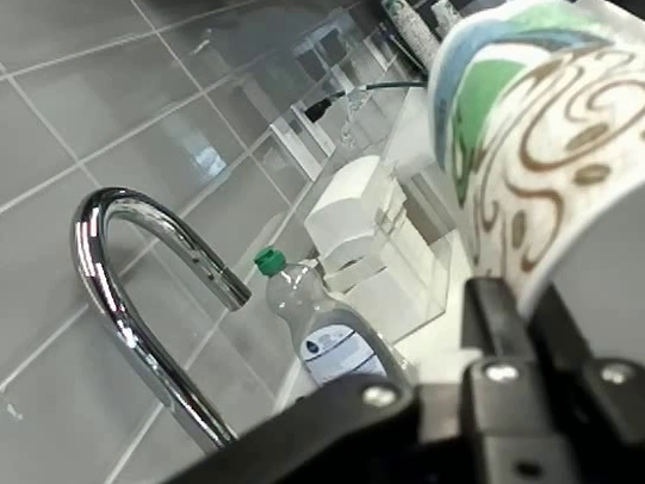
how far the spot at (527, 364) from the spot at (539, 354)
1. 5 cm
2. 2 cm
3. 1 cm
3.
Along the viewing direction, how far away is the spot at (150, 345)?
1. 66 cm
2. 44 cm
1.
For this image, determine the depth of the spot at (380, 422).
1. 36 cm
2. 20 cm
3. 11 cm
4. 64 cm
3.
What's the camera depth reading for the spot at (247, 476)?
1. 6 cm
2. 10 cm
2.
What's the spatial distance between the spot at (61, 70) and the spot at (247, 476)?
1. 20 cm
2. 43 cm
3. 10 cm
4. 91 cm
4.
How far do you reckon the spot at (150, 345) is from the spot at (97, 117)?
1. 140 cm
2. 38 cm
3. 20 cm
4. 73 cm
2.
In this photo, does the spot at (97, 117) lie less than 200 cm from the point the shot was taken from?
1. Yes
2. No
1.
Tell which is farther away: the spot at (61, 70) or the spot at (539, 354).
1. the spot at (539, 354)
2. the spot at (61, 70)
2.
